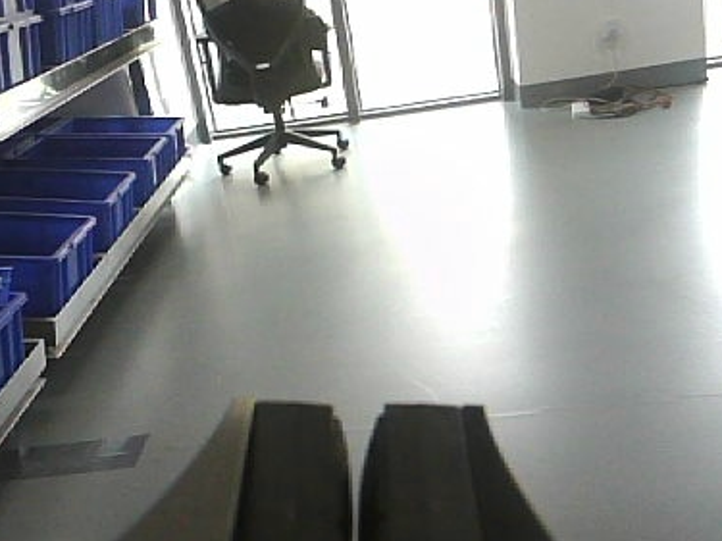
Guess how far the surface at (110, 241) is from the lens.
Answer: Its depth is about 2.79 m.
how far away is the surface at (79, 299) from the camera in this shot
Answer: Depth: 2.48 m.
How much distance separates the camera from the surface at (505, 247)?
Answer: About 2.98 m.
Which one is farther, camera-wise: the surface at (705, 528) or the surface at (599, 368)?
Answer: The surface at (599, 368) is the farther one.
